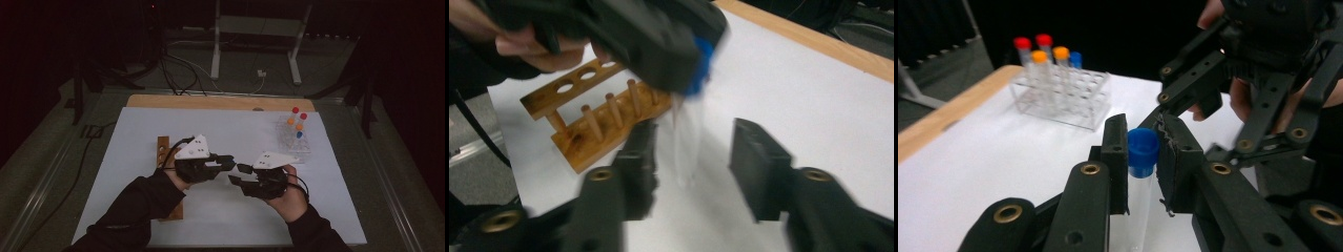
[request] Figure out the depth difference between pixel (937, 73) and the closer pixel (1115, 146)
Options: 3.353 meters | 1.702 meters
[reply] 1.702 meters
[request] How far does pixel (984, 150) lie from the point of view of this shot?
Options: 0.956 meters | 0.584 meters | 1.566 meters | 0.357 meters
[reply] 0.357 meters
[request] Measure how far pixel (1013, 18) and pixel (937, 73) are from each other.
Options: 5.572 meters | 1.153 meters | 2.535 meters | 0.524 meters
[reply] 1.153 meters
